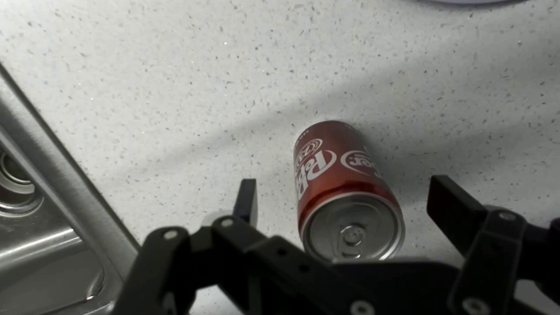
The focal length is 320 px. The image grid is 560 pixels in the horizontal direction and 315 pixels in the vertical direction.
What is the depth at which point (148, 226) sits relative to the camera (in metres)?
0.29

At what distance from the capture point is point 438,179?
0.15m

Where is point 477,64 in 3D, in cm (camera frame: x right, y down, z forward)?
(14.1, -6.5, 23.1)

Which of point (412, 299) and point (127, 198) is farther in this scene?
point (127, 198)

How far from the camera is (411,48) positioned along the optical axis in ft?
0.74

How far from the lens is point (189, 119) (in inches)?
9.81

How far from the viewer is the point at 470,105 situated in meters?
0.24

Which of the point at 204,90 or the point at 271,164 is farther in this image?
the point at 271,164

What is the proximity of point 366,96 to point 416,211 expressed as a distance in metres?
0.12

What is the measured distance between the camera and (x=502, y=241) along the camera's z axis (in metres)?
0.09

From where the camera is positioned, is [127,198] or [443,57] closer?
[443,57]

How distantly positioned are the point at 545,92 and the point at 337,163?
0.603 ft

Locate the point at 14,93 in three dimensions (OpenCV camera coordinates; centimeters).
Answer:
(-20.1, -4.5, 23.9)

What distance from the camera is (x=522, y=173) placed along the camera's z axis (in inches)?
10.64

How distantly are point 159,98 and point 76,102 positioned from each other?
0.06 m

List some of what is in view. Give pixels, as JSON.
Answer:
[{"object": "plate", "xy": [472, 1]}]

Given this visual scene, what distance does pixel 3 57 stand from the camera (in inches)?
9.00

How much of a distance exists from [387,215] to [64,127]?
24.8cm
